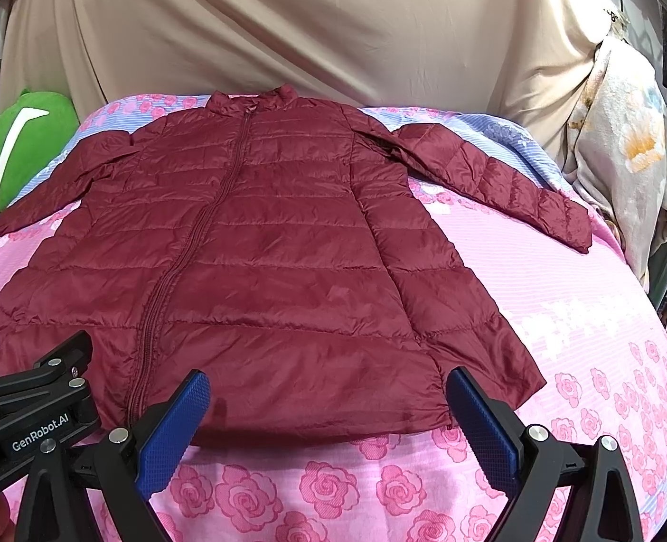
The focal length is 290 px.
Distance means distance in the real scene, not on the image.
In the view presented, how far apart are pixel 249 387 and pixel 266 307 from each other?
5.0 centimetres

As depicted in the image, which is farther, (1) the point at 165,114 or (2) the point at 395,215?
(1) the point at 165,114

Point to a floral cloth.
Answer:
(626,161)

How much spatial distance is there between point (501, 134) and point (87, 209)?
734 millimetres

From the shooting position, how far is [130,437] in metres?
0.054

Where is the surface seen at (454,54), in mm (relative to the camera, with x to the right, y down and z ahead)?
(262, -476, 459)

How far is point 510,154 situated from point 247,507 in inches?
25.66

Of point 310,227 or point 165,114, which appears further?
point 165,114

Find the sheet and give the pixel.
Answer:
(564, 281)

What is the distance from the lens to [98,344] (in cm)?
13.2

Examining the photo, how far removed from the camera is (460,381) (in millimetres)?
93

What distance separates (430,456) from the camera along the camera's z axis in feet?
0.419

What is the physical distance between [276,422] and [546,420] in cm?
21.2

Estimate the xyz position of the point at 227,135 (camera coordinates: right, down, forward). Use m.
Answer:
(-0.178, -0.234, 0.431)

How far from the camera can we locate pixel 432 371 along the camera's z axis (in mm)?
134

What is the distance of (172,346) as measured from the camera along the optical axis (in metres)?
0.130

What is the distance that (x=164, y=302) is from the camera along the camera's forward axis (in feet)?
0.519

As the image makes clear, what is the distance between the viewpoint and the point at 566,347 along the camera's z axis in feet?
0.739

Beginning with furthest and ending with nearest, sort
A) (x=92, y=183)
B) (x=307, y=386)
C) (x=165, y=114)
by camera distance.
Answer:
(x=165, y=114), (x=92, y=183), (x=307, y=386)
